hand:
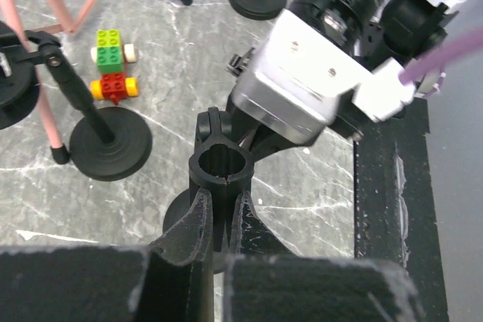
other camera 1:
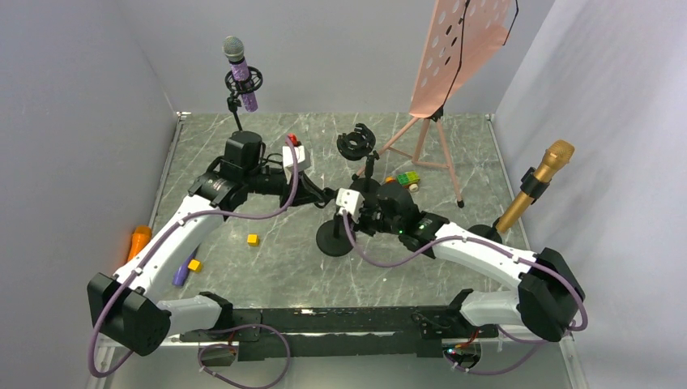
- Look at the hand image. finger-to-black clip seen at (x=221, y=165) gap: 1.7 cm
